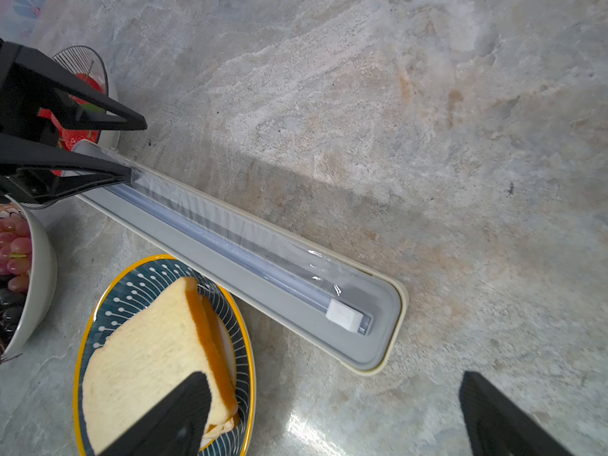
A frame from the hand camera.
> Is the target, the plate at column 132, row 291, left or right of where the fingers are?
left
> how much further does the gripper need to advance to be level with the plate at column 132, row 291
approximately 5.9 inches
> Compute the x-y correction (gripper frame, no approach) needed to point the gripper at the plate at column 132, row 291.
left by 8.3 inches, down by 3.1 inches
